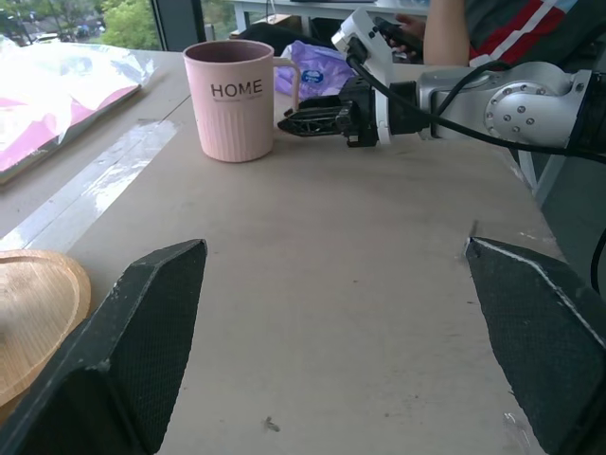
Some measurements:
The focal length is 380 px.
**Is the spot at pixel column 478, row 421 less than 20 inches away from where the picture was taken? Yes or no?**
Yes

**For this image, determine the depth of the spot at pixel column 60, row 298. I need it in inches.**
About 9.5 inches

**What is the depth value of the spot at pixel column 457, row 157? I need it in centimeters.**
About 41.0 centimeters

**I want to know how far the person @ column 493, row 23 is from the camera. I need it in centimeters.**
About 89.3 centimeters

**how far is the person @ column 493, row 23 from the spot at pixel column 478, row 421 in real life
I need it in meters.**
About 0.989 meters

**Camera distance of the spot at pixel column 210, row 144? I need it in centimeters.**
About 38.0 centimeters

